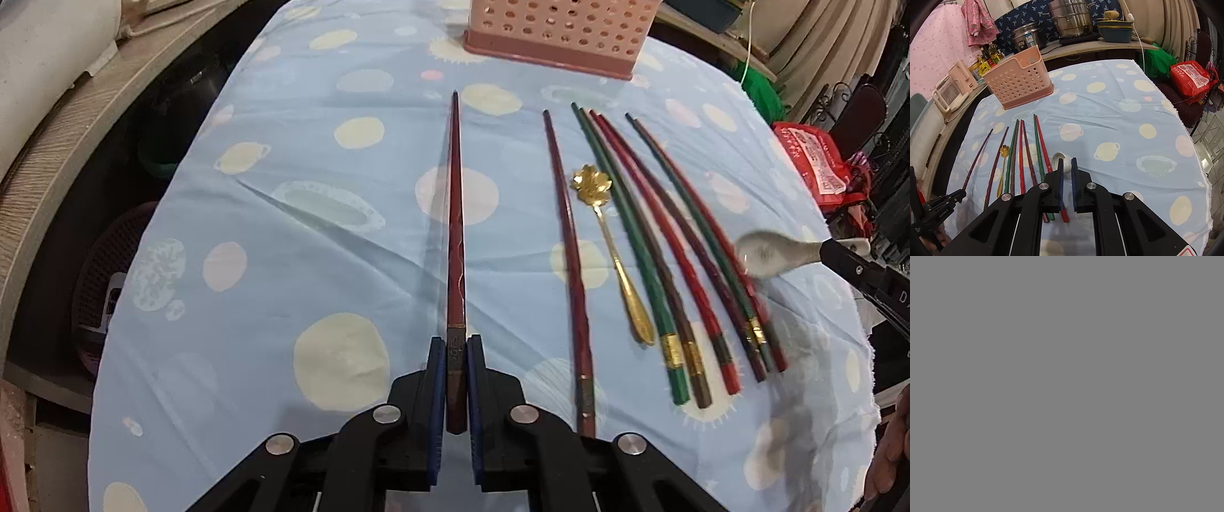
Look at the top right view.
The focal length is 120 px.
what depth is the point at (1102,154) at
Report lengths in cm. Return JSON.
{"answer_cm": 18.8}
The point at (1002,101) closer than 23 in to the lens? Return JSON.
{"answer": true}
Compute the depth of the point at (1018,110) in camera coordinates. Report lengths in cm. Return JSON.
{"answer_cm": 34.3}
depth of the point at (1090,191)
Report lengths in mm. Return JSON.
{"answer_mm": 68}
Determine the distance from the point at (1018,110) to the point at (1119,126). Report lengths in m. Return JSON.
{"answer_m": 0.283}
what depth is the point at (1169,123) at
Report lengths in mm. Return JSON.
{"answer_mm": 179}
